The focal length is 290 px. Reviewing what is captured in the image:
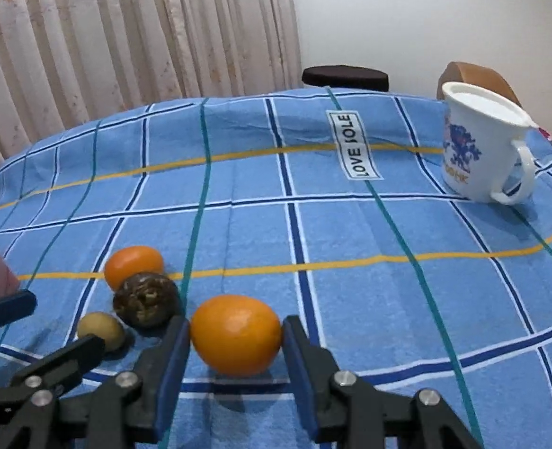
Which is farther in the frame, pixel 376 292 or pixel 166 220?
pixel 166 220

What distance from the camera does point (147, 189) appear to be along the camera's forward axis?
282 mm

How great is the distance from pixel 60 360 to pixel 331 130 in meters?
0.303

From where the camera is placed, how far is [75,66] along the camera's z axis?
86.2 cm

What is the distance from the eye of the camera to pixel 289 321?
0.109 metres

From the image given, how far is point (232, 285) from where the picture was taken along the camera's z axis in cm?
17.7

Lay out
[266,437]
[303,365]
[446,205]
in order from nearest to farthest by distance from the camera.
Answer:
[303,365], [266,437], [446,205]

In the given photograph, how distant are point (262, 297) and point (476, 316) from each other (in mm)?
138

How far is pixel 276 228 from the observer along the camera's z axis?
219 mm

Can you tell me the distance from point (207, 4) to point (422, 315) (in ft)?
5.914

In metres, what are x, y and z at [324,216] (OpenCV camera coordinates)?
(0.039, -0.007, 0.227)

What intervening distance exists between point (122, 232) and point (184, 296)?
10.3 cm

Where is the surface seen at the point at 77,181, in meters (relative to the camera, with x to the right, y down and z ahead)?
(-0.256, -0.063, 0.312)

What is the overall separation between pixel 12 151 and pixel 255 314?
3.770 ft

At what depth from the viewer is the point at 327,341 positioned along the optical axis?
14.1 cm

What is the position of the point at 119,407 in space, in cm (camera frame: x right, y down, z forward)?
(-3.7, 4.5, 5.3)

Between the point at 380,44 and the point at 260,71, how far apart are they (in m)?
1.058

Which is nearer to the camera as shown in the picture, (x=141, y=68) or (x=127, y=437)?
(x=127, y=437)

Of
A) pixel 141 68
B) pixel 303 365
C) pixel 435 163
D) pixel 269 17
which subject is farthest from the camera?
pixel 269 17

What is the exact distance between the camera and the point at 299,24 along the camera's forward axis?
6.767ft

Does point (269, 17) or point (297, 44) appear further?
point (297, 44)

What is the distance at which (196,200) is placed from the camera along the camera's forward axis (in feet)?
0.846

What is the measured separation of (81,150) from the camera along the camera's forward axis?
1.058 ft
